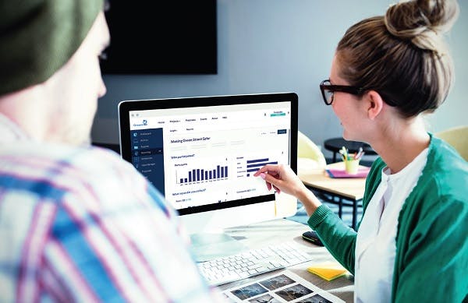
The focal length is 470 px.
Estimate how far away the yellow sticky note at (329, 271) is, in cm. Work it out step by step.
Edge pixels: (311, 273), (346, 270)
Actual span ≈ 9.7 cm
Span in the image = √((346 − 311)² + (273 − 270)²) = 35 px
Depth = focal length × actual span / span in the image = 470 × 9.7 / 35 = 130.3 cm
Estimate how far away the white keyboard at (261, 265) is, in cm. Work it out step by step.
Edge pixels: (202, 276), (304, 250)
Actual span ≈ 30.3 cm
Span in the image = √((304 − 202)² + (276 − 250)²) = 105 px
Depth = focal length × actual span / span in the image = 470 × 30.3 / 105 = 135.6 cm
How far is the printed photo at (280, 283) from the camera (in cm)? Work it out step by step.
Edge pixels: (260, 283), (295, 281)
Actual span ≈ 9.4 cm
Span in the image = √((295 − 260)² + (283 − 281)²) = 35 px
Depth = focal length × actual span / span in the image = 470 × 9.4 / 35 = 126.2 cm
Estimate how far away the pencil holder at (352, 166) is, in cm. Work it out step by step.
Edge pixels: (352, 159), (352, 174)
Actual span ≈ 9.2 cm
Span in the image = 174 − 159 = 15 px
Depth = focal length × actual span / span in the image = 470 × 9.2 / 15 = 288.3 cm
